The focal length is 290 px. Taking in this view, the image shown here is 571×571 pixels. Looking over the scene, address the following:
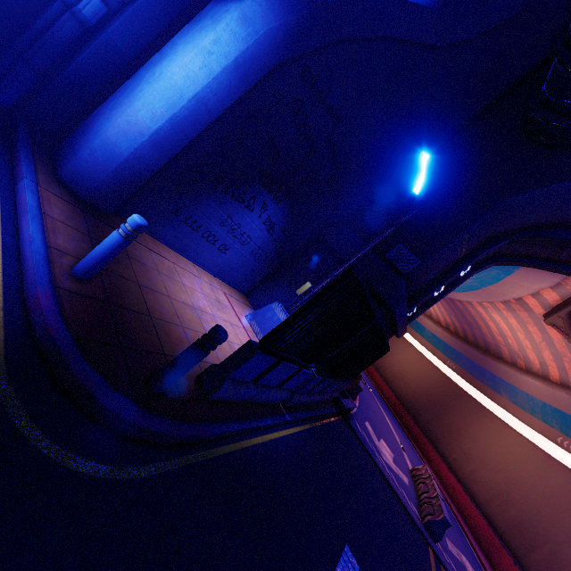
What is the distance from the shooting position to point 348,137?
296 inches

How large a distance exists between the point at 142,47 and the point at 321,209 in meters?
5.70

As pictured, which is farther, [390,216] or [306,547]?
[390,216]

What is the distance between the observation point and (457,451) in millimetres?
25656

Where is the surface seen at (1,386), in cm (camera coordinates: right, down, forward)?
(-224, 80, 225)

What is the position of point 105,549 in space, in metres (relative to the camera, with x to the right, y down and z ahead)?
(-1.33, 1.95, 2.11)

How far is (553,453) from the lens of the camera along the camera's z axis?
20.5 meters

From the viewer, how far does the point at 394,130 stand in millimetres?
8234

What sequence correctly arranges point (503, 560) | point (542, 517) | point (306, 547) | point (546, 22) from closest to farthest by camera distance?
point (306, 547)
point (546, 22)
point (503, 560)
point (542, 517)

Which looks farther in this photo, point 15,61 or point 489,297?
point 489,297

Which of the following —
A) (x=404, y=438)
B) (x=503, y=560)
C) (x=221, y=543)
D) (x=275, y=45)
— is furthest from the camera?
(x=404, y=438)

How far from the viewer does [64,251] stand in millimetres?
3670

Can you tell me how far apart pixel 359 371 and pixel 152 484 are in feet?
28.8

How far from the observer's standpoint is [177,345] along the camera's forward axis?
4371 mm

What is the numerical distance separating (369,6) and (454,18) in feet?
8.39

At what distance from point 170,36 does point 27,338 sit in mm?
6267

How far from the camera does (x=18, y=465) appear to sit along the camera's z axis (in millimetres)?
2016

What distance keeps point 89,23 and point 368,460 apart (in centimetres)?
1336

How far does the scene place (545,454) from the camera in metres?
20.4

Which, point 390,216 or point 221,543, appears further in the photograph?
point 390,216

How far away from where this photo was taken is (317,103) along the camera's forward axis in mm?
6316

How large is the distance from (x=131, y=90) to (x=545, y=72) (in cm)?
1273

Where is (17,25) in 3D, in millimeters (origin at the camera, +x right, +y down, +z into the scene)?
(-4706, -4565, 5012)
